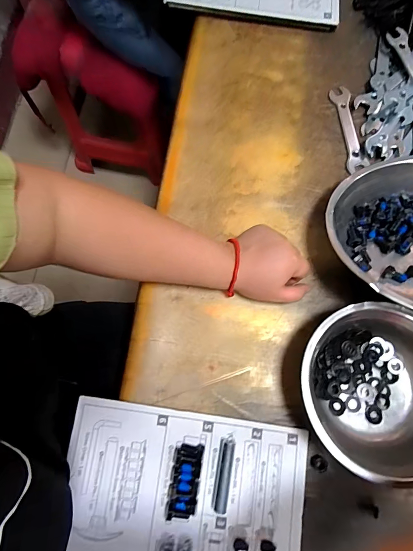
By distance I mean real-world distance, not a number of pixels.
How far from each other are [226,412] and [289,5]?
2.072 ft

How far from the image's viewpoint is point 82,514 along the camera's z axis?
35.8 centimetres

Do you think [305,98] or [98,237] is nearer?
[98,237]

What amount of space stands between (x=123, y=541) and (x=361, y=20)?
0.832 m

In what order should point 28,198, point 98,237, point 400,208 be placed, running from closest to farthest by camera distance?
point 28,198 → point 98,237 → point 400,208

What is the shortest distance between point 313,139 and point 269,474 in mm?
464

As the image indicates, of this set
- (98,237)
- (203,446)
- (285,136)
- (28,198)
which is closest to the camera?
(28,198)

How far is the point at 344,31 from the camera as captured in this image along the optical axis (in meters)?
0.526

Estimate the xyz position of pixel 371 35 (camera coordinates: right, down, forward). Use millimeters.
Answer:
(274, -397, 521)

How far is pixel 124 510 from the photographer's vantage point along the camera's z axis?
36.1cm

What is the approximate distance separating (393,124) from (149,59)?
0.532 meters

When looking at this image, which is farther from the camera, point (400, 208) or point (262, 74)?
point (262, 74)

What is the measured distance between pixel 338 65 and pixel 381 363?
47.0 centimetres

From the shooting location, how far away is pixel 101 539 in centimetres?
35.4

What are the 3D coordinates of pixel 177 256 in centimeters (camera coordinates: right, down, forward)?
(-3.4, -2.2, 37.2)

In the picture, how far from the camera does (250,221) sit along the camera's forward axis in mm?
449

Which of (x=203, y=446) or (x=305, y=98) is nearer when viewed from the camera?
(x=203, y=446)

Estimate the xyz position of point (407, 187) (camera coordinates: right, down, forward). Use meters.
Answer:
(0.276, -0.121, 0.432)

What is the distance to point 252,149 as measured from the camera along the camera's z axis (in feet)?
1.543

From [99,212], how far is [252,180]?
236 millimetres

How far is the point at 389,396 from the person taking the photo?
1.285 ft

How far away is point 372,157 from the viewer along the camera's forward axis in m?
0.474

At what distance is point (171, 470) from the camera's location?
370mm
